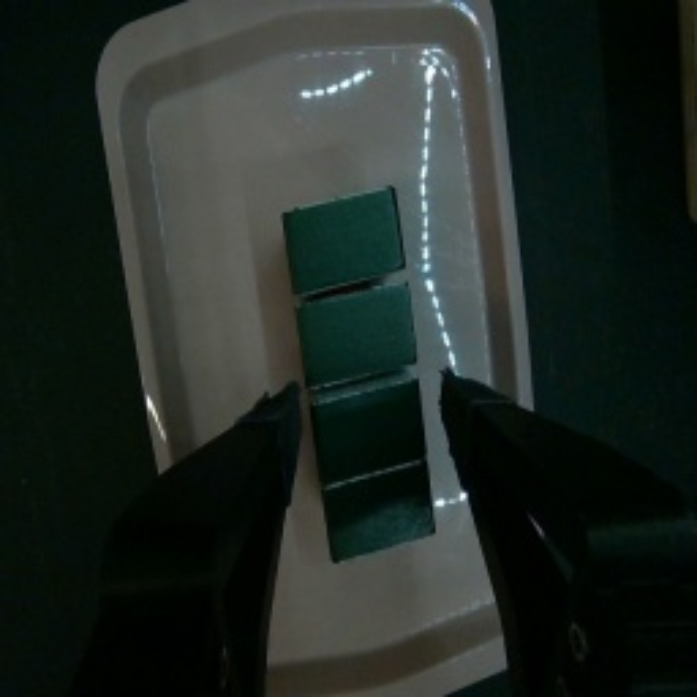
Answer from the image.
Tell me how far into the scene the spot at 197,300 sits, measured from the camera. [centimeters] 17 cm
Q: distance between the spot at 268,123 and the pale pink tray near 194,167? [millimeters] 31 mm
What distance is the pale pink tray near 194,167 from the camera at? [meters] 0.17 m
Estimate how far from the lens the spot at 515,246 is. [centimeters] 17 cm
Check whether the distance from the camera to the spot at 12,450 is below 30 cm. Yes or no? yes
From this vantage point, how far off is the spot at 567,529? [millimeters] 77 mm
